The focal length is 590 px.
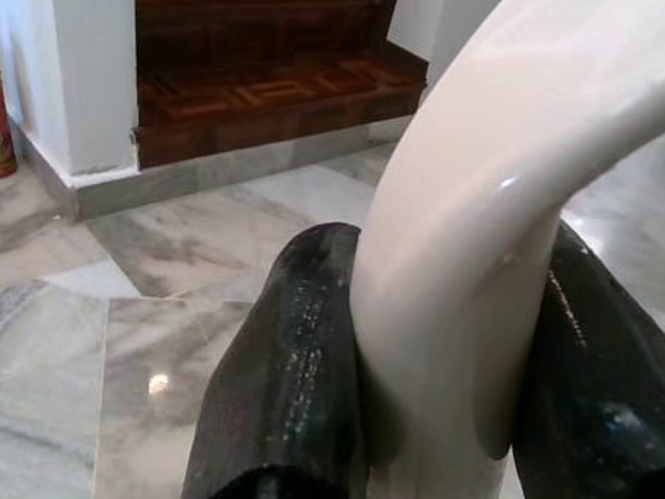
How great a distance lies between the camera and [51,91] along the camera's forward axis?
3.698ft

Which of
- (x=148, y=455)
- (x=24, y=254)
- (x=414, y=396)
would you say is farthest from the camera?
(x=24, y=254)

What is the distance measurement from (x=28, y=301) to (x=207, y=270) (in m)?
0.321

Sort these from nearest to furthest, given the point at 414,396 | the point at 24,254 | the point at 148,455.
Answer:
the point at 414,396, the point at 148,455, the point at 24,254

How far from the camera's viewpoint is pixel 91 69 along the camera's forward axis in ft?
3.585

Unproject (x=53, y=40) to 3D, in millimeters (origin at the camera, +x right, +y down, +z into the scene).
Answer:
(-495, -371, 1044)

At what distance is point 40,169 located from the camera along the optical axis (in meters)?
1.294

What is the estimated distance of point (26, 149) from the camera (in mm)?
1326

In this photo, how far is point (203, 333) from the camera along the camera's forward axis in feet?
3.420

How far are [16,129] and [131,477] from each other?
0.912m

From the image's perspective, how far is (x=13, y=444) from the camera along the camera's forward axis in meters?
0.832

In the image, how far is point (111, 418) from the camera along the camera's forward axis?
0.884 meters

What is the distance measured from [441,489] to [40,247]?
123.2cm

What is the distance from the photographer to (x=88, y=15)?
1.035m

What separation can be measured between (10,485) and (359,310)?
0.901 meters

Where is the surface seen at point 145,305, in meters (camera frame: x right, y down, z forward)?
(-0.340, 0.102, 1.073)

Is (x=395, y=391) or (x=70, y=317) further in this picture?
(x=70, y=317)

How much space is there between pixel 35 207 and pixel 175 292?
0.403 m

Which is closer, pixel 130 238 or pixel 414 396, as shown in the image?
pixel 414 396

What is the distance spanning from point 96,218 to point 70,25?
401mm

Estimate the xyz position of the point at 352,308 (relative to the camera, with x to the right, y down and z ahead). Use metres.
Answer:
(0.002, 0.007, 0.066)

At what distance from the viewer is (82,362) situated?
3.130ft

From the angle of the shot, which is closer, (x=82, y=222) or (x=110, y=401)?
(x=110, y=401)
